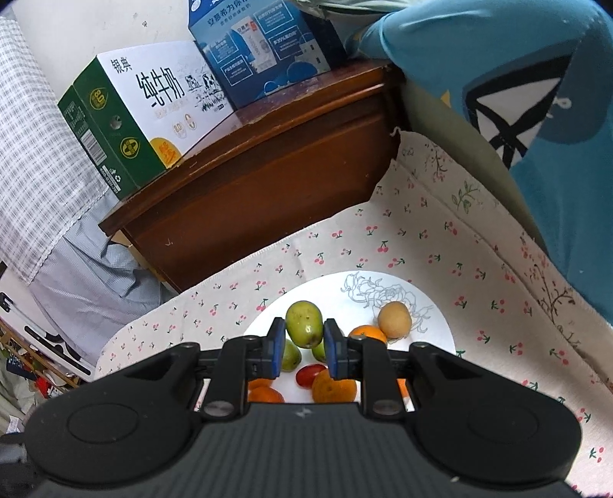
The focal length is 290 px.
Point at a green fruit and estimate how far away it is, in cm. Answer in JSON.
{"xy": [303, 317], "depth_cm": 14.5}
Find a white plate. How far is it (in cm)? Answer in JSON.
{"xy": [352, 298], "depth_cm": 26.8}
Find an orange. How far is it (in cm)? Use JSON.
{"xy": [328, 389], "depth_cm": 18.8}
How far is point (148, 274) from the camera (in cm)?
65.1
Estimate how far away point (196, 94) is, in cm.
43.0
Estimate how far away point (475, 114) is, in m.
0.153
